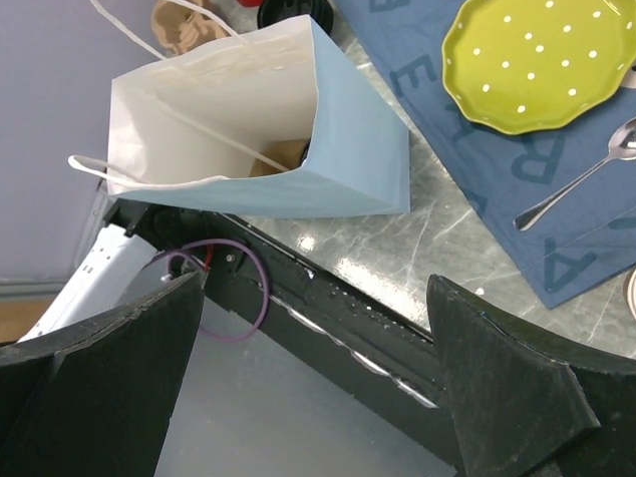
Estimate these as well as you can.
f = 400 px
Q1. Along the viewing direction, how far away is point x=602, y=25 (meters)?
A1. 0.405 m

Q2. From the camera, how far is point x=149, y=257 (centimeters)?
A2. 54.8 cm

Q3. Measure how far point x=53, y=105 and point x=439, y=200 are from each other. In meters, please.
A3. 0.655 m

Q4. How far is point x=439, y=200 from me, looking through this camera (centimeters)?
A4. 48.4 cm

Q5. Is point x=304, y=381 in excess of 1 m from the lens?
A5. no

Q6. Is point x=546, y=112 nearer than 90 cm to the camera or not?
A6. yes

